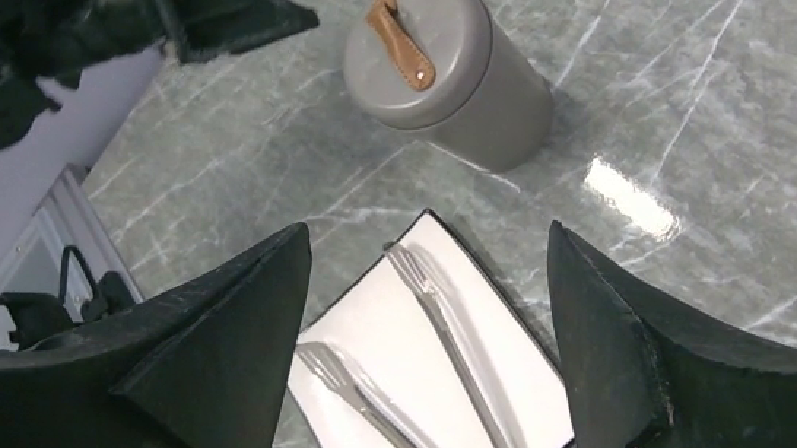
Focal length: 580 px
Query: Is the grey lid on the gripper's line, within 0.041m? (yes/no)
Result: No
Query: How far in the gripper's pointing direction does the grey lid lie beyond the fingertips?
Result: 0.222m
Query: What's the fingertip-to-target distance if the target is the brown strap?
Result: 0.228m
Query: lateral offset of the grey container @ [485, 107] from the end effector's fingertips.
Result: Right: 0.030m
